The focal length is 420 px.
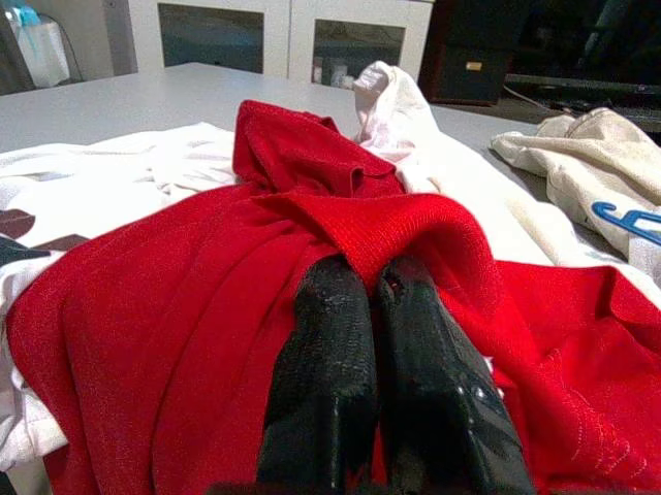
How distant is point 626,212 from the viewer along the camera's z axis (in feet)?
1.197

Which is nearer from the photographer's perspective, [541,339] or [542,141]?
[541,339]

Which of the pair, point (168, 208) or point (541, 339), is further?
point (168, 208)

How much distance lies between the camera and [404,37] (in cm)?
114.7

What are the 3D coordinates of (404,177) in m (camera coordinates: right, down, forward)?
(0.054, -0.056, 0.329)

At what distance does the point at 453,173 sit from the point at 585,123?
11.34 inches

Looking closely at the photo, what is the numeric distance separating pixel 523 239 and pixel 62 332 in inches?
11.50

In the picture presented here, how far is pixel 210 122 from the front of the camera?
22.24 inches

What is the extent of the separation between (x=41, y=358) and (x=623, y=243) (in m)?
0.398

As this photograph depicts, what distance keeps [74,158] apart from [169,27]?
81.3 centimetres

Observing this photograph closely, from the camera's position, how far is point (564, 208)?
16.23 inches

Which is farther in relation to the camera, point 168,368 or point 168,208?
point 168,208

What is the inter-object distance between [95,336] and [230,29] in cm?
105.6

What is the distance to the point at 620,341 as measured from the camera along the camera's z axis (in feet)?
0.604

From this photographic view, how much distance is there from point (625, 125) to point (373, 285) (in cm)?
55.3

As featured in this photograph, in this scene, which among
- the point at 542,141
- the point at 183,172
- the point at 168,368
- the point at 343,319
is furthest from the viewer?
the point at 542,141

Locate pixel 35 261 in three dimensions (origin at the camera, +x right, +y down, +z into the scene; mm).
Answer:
(-170, 7, 237)

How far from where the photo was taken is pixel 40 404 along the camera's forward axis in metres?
0.227

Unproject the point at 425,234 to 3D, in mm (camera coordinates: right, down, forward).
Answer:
(21, -3, 96)

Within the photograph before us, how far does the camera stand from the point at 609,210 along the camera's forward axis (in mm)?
363

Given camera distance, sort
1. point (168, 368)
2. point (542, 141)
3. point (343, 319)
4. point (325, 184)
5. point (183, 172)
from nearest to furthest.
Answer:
point (343, 319) < point (168, 368) < point (325, 184) < point (183, 172) < point (542, 141)

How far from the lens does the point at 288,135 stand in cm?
32.7

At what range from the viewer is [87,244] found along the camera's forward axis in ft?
0.789
